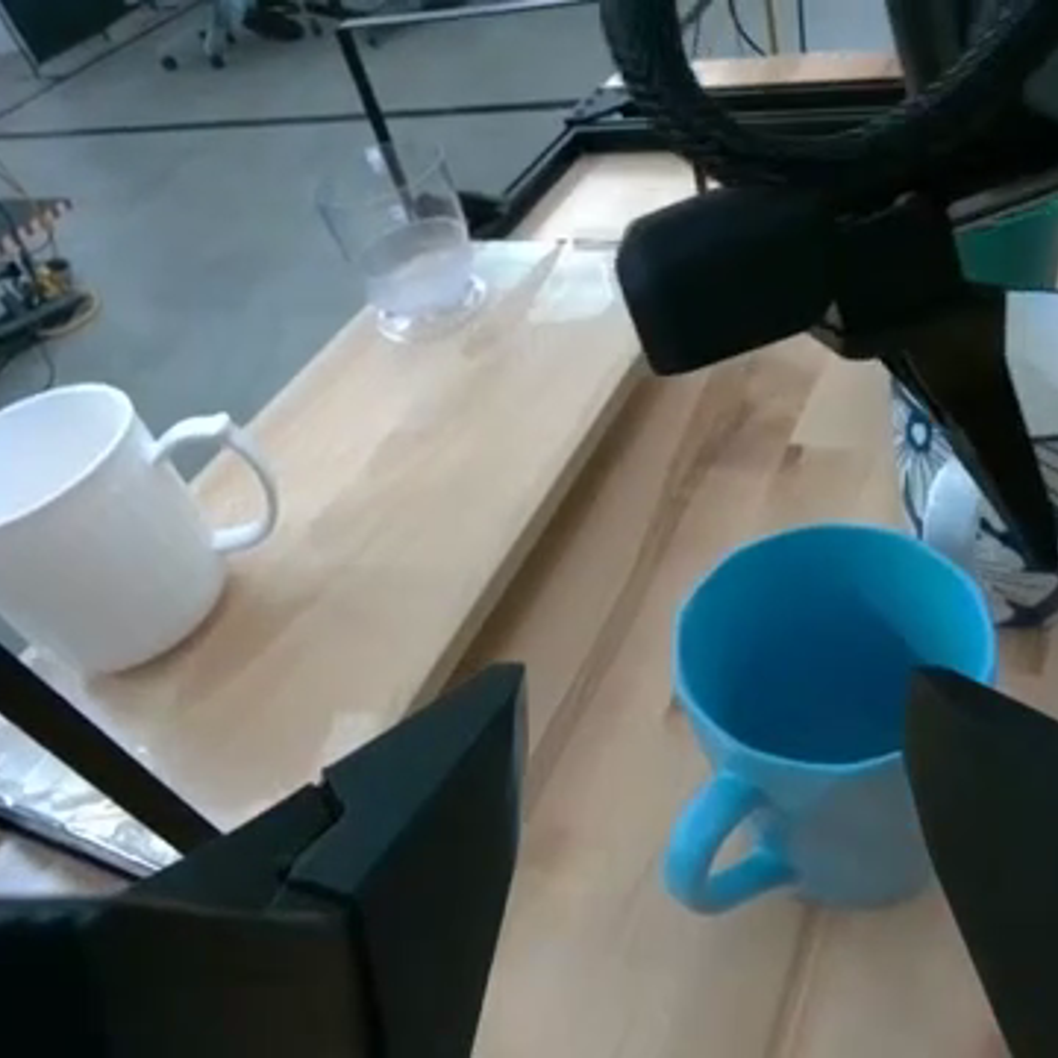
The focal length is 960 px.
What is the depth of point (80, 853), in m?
0.377
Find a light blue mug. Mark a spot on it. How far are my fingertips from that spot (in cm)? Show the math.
Where the fingertips would meet: at (719, 703), depth ≈ 11.0 cm
Light blue mug: at (830, 706), depth ≈ 33.6 cm
Ahead = object depth − fingertip depth = 33.6 − 11.0 = 22.6 cm
Right of the fingertips ≈ 6.0 cm
Down from the fingertips ≈ 4.1 cm
Straight-line distance = √(ahead² + right² + down²) = √(22.6² + 6.0² + 4.1²) = 23.7 cm
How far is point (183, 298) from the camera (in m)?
2.760
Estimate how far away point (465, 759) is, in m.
0.081
